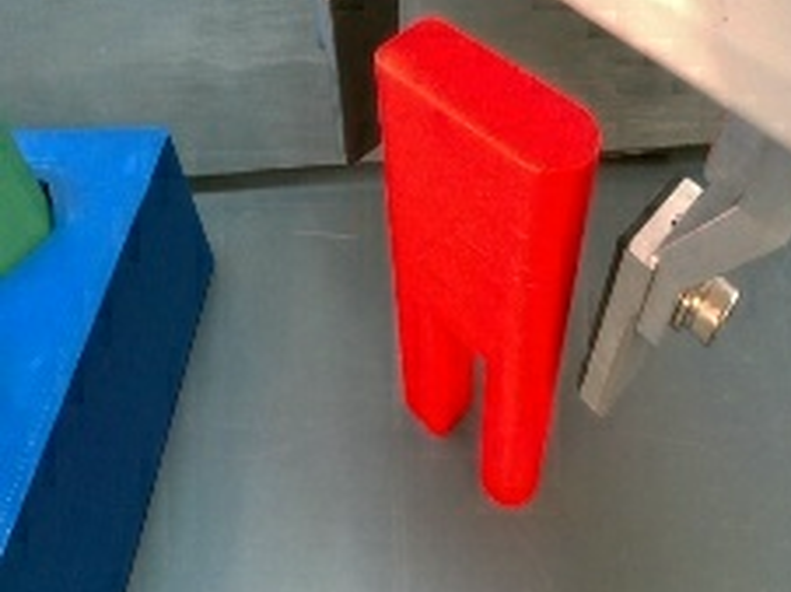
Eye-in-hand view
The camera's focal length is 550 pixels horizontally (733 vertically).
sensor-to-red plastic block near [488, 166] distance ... 4.3 inches
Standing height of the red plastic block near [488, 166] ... 4.0 inches
